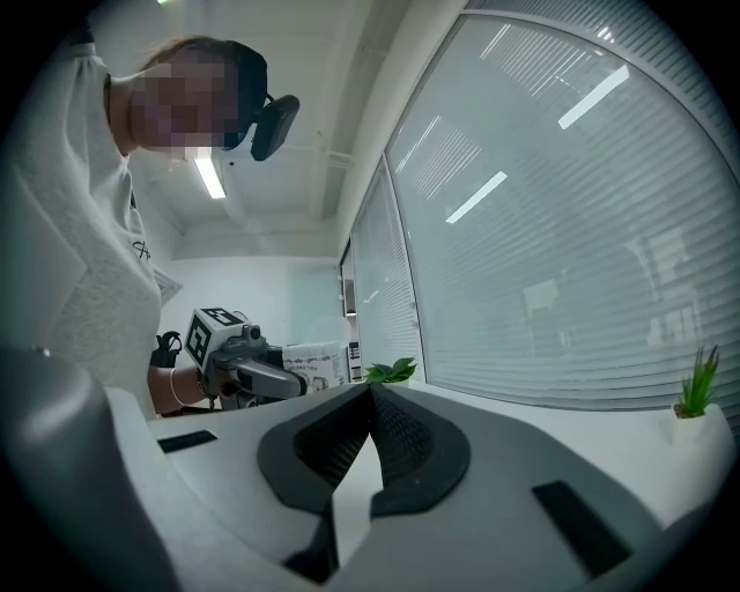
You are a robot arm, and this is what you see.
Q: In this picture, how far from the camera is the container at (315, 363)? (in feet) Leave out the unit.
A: 0.6
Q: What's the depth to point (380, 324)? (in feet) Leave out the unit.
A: 4.1
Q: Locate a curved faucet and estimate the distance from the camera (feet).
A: Not in this picture.
